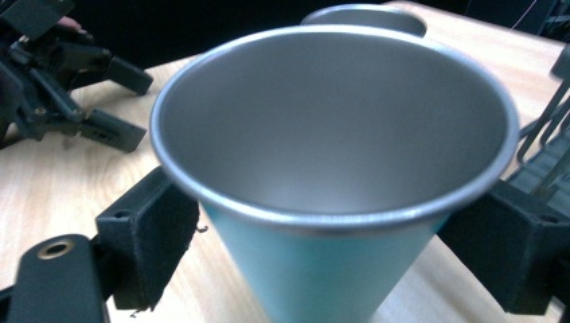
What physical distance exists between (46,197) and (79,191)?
24 mm

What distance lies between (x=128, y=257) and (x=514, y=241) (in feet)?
0.276

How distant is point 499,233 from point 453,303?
9.4cm

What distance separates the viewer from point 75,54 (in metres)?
0.249

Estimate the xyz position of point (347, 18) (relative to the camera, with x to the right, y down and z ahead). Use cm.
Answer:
(4.6, -10.5, 21.5)

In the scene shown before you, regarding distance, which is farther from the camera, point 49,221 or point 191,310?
point 49,221

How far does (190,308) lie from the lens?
146mm

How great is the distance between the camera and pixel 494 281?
0.230 ft

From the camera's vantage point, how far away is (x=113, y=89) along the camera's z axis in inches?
12.93

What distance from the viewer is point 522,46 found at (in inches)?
13.29

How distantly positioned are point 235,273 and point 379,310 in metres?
0.075

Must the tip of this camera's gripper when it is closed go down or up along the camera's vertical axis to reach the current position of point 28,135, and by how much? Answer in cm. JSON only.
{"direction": "up", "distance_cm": 2.3}

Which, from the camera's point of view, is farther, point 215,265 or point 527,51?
point 527,51

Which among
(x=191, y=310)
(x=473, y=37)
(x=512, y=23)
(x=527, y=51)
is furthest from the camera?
(x=512, y=23)

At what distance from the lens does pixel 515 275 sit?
0.064 metres

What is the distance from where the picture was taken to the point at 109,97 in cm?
31.5

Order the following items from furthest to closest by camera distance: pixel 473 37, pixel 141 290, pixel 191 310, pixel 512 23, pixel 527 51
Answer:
pixel 512 23, pixel 473 37, pixel 527 51, pixel 191 310, pixel 141 290

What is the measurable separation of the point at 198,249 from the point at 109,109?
0.681 feet

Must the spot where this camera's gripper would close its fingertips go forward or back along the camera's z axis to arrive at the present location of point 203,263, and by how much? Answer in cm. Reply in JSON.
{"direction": "forward", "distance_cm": 5.2}

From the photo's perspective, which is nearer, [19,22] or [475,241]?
[475,241]

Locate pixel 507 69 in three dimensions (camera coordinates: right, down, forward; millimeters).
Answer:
(231, -95, 301)

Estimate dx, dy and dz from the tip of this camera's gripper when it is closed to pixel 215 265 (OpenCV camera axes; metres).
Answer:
(-0.047, 0.052, 0.050)

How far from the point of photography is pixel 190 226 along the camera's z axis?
0.084m

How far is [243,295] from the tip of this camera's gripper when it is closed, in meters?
0.078

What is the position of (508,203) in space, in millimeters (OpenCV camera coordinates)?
(51, 10, 65)

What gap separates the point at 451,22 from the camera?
16.01 inches
